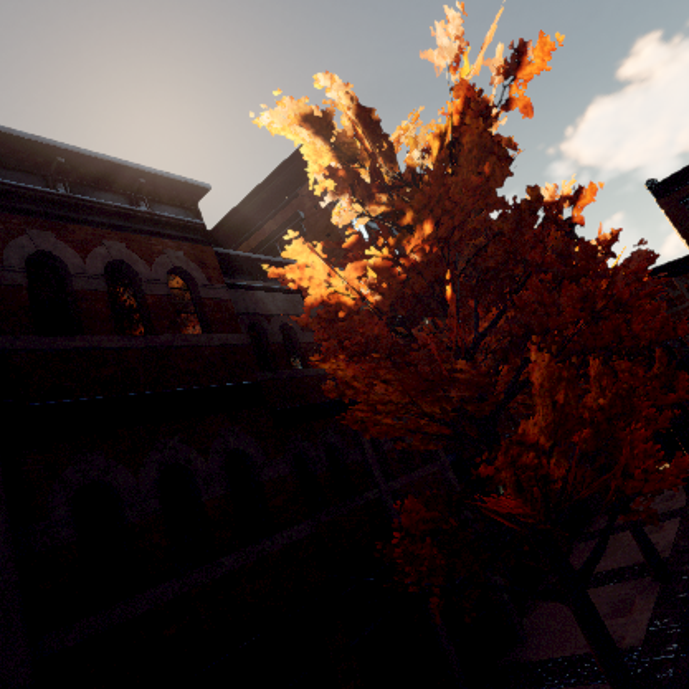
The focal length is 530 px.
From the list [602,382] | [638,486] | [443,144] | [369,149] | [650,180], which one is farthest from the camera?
[650,180]

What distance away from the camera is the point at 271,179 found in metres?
18.0

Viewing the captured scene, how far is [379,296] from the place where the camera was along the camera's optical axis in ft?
24.4

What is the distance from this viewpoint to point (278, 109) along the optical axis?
8.15 meters

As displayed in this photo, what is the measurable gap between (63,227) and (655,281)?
7.87 metres

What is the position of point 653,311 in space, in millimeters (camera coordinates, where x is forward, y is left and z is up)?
(19907, -11167, 1308)

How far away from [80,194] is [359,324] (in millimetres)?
4211

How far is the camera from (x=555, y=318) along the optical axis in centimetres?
745

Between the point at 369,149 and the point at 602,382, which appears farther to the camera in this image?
the point at 602,382

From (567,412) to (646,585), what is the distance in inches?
348

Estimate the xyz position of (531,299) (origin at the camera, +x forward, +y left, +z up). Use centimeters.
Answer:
(762, -262, 67)

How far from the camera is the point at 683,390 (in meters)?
19.7

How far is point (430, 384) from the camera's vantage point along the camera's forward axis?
260 inches

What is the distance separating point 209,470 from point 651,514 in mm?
5450

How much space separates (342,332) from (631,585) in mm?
11497

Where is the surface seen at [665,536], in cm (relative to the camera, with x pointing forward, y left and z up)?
(1661, -926, -546)

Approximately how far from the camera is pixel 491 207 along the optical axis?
7899 millimetres

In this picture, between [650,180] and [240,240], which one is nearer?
[240,240]

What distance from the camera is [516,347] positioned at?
8.30 meters

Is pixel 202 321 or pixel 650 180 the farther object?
pixel 650 180

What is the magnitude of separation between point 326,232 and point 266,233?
295 cm

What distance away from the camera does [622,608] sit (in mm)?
12705

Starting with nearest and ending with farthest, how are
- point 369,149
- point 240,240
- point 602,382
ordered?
point 369,149, point 602,382, point 240,240
